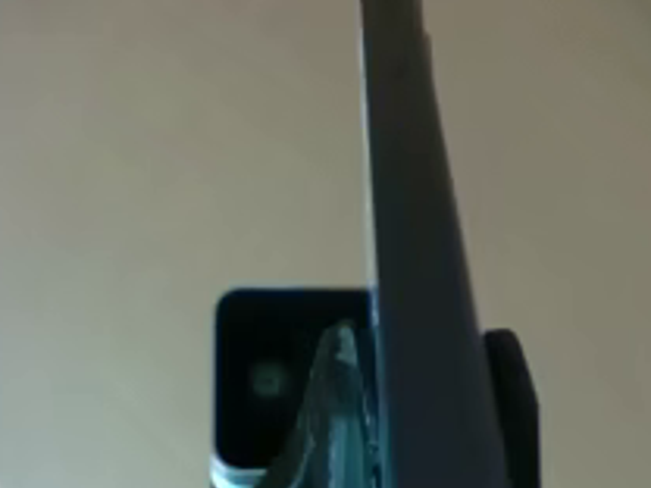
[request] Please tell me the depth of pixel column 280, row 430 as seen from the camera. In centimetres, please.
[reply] 21.3 cm.
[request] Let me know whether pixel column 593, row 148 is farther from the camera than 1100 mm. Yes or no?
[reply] No.
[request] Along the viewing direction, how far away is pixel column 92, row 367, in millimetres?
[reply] 851 mm.
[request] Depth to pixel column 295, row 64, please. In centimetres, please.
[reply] 85.1 cm.
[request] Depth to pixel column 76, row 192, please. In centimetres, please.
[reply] 86.1 cm.
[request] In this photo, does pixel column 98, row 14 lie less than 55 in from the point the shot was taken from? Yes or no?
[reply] Yes.
